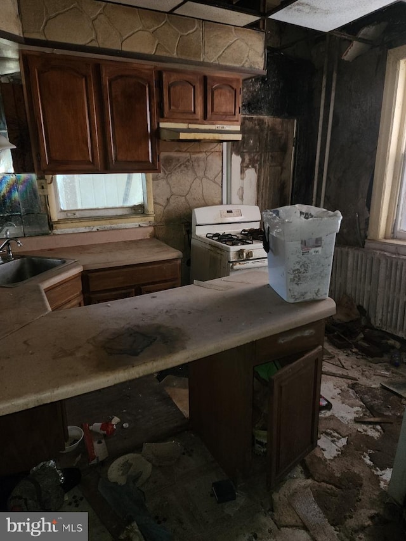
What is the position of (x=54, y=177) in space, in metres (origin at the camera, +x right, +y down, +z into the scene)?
(-1.23, -0.77, 2.87)

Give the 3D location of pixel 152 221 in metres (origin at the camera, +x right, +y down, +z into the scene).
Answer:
(-0.48, -0.48, 3.33)

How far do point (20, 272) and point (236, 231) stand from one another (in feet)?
6.59

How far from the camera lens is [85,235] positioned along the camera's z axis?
306cm

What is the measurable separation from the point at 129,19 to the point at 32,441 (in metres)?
2.55

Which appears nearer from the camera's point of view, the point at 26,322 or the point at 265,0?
the point at 26,322

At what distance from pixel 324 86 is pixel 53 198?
2.90 m

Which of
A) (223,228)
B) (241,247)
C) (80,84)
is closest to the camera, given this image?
(80,84)

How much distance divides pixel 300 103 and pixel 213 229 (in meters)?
1.74

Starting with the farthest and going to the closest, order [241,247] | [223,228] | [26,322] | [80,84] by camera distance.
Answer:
[223,228], [241,247], [80,84], [26,322]

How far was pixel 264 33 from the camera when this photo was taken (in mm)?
2754

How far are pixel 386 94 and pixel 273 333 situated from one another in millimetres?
2820

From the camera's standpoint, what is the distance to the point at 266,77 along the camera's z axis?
3525mm

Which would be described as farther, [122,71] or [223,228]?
[223,228]

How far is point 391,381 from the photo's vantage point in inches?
107

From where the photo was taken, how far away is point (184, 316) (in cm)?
152

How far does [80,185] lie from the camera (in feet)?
10.0

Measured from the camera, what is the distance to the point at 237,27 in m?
2.63

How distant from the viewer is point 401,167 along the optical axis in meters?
3.20

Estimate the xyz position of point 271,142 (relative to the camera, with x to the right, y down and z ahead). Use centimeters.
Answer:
(74, -138, 374)

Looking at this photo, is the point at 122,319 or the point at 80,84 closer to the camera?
the point at 122,319

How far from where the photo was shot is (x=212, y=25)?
2543 millimetres

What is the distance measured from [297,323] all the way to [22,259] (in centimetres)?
205
